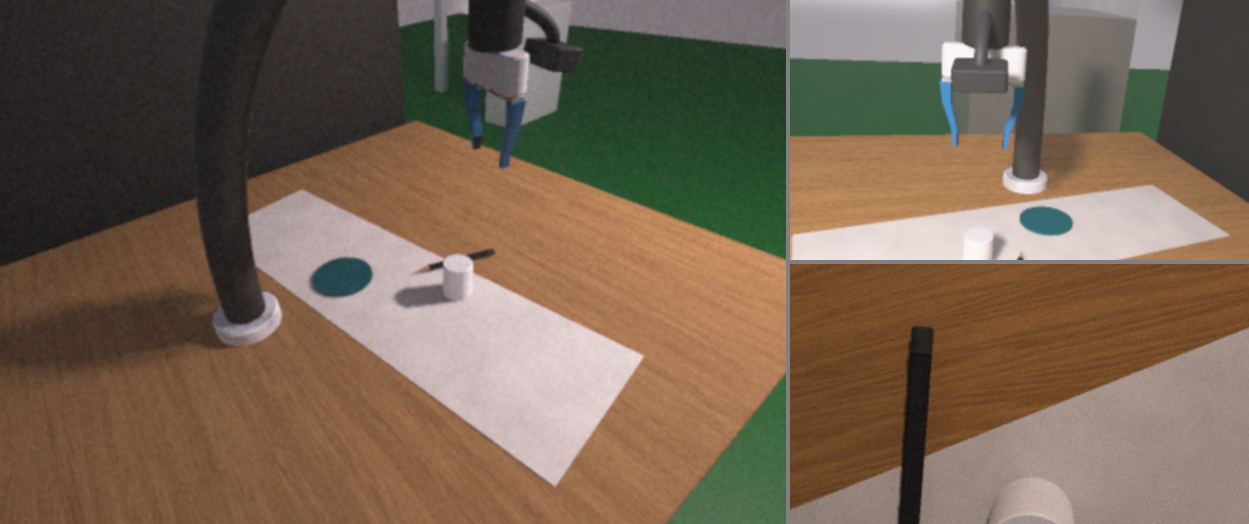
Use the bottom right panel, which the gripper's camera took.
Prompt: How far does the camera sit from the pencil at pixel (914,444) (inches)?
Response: About 11.3 in from the camera.

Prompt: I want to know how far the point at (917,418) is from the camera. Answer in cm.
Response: Depth: 28.5 cm.

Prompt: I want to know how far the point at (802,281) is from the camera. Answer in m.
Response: 0.289 m.

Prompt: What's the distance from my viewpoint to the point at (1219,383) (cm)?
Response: I'd estimate 28.7 cm.

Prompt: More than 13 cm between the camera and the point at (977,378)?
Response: yes

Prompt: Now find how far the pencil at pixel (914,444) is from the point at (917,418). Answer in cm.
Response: That's roughly 1.3 cm.

